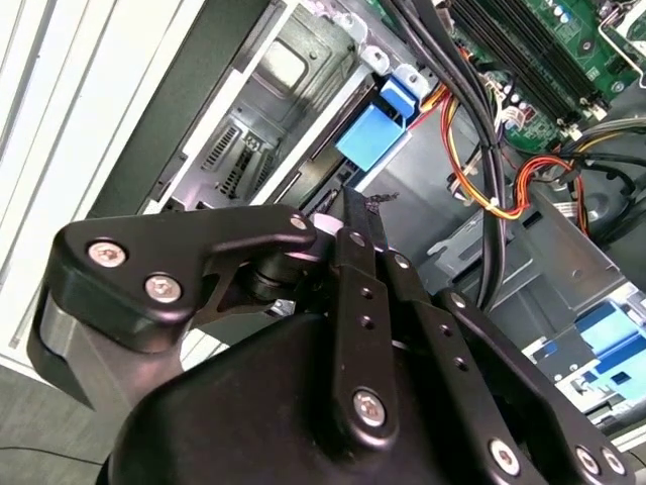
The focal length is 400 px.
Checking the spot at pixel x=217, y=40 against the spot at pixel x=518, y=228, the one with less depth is the spot at pixel x=217, y=40.
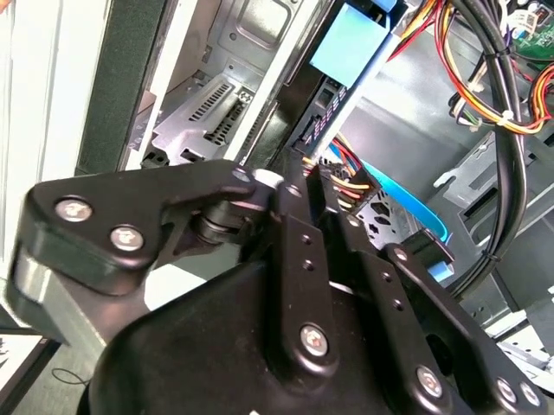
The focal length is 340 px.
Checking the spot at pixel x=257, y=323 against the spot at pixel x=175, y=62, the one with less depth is the spot at pixel x=257, y=323.
